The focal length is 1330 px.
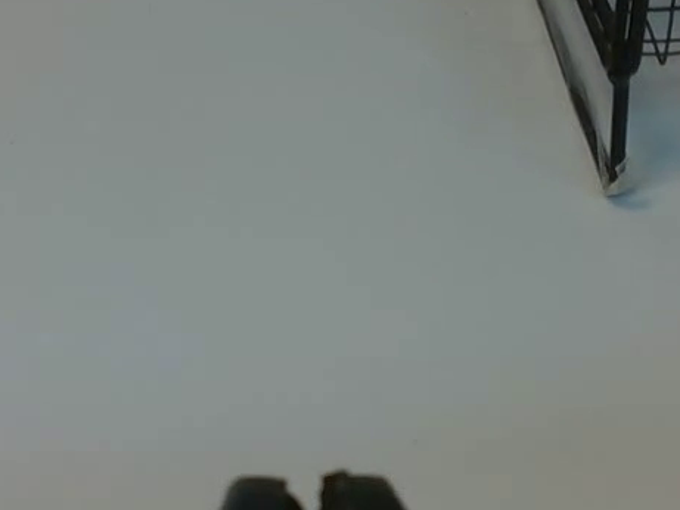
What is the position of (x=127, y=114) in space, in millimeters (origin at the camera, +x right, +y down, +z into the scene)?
(-65, -43, 402)

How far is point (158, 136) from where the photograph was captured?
39.3cm

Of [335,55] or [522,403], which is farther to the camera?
[335,55]

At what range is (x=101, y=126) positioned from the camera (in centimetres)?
39.8

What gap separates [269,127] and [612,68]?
10.4cm

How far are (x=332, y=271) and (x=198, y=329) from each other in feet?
0.128

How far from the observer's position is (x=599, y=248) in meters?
0.351

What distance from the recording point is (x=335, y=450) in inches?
12.06

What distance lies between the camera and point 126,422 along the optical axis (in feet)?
1.035

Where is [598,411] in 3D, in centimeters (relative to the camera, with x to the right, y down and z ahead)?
(6.0, 3.6, 31.1)

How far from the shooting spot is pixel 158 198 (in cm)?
37.3

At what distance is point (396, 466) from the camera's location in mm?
302

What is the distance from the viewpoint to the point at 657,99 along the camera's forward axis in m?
0.395

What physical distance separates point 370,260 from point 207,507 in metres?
0.086

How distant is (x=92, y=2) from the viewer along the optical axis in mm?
447

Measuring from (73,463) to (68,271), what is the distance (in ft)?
0.212

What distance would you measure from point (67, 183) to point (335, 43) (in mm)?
100

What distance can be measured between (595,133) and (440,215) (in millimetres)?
55

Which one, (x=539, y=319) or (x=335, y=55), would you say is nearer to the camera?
(x=539, y=319)

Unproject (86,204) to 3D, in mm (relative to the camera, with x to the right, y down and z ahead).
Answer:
(-72, -14, 373)
